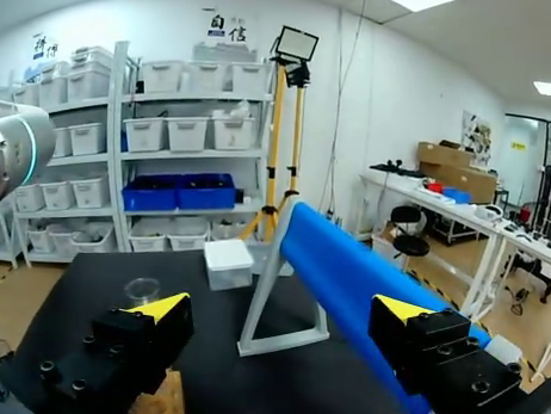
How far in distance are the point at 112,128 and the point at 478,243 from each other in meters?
4.218

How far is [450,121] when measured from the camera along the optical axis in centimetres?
296.2

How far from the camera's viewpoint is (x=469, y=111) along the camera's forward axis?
3.026 meters

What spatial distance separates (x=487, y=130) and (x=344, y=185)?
11.060 feet

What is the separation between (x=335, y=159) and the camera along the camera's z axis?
2.614 meters

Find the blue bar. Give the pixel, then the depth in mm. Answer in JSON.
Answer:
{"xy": [350, 278], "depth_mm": 190}

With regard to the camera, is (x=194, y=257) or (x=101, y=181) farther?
(x=101, y=181)

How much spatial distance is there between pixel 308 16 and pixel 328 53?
473 mm

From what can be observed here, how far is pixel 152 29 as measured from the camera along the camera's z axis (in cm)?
169.2

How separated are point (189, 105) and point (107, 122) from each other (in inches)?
28.77

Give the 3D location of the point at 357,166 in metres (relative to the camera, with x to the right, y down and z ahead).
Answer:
(0.921, -0.461, 2.721)

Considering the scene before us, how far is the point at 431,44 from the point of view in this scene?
2.404 metres

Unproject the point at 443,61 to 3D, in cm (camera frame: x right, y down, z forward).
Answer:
(245.1, -216.7, 263.9)

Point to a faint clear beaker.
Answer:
(143, 285)

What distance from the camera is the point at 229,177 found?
2.162 meters

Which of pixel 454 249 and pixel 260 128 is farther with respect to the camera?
pixel 454 249

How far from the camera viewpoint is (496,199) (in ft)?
8.547

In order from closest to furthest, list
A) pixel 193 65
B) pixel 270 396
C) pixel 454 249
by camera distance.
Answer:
pixel 270 396
pixel 193 65
pixel 454 249

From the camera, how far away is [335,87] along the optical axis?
2377 mm
